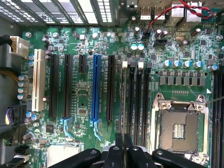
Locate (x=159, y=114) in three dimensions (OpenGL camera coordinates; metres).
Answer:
(0.066, -0.040, -0.190)

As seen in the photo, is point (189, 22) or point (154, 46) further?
point (154, 46)

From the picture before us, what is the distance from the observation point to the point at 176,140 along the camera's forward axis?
18.8 centimetres

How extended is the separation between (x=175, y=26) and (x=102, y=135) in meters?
0.184

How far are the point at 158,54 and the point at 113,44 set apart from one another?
2.55 inches

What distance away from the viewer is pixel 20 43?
184 millimetres

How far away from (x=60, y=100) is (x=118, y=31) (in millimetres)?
131

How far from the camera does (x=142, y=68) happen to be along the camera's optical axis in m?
0.191

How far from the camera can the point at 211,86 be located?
18.7 centimetres

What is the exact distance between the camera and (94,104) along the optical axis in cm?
18.9

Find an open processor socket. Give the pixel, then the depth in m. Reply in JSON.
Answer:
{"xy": [180, 127], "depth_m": 0.188}

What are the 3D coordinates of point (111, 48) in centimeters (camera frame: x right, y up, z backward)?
(0.0, 5.4, -19.7)

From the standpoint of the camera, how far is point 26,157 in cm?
19.7

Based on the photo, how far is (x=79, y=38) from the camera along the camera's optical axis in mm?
200

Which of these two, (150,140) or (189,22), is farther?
(150,140)

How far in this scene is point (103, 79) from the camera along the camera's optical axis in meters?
0.197

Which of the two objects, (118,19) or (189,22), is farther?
(118,19)

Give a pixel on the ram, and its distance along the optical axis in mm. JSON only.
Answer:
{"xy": [123, 101], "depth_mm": 194}

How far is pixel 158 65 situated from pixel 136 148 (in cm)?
12.6
